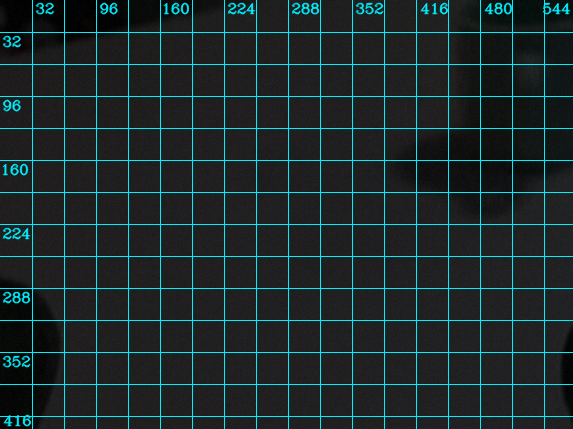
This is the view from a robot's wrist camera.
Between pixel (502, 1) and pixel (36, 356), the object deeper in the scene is pixel (502, 1).
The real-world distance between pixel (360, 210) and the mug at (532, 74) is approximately four inches.
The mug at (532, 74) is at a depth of sixteen inches.
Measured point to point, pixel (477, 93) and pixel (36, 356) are fifteen inches apart.
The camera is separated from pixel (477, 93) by eighteen inches.
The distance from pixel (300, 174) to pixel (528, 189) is five inches.
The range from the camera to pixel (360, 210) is seventeen inches.
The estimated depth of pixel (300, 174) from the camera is nineteen inches.
